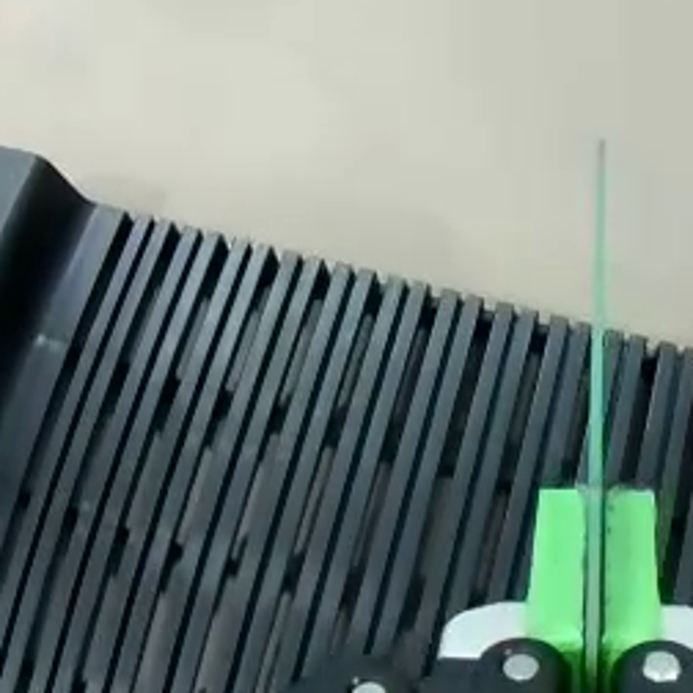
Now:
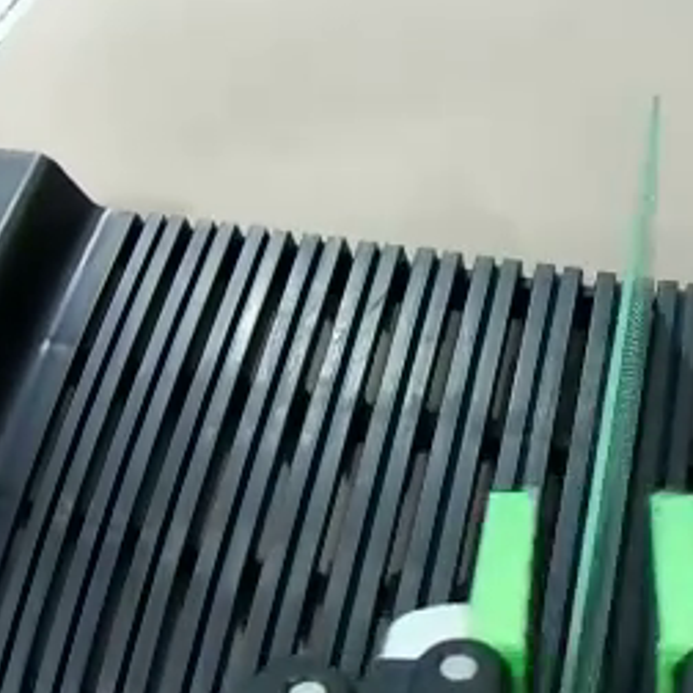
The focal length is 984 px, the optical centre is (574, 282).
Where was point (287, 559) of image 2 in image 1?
[262, 563]
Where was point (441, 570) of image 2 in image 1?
[396, 582]
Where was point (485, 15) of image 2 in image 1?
[456, 23]
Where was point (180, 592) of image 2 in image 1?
[165, 586]
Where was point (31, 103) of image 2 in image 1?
[5, 72]
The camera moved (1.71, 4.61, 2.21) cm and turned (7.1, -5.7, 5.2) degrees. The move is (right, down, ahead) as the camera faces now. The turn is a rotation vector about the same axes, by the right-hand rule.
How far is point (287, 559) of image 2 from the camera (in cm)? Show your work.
Match in image 1: (262, 563)
Lens distortion: too large to triangulate
Depth by eye ≈ 21.7 cm
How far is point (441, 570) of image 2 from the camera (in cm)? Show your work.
Match in image 1: (396, 582)
Lens distortion: too large to triangulate
Depth by eye ≈ 21.6 cm
